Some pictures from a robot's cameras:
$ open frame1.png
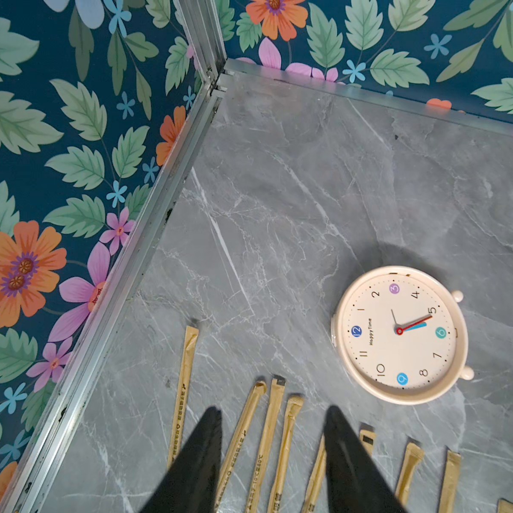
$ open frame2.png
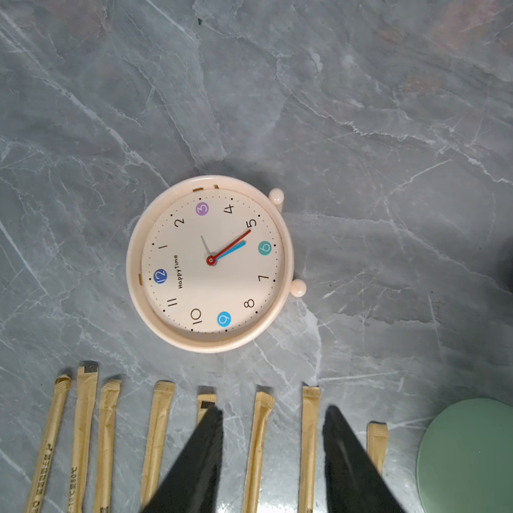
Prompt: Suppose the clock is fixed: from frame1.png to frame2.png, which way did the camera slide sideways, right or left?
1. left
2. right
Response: 2.

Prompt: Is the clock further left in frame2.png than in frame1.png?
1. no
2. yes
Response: 2.

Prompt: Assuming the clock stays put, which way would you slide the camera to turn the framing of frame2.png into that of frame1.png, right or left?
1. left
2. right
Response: 1.

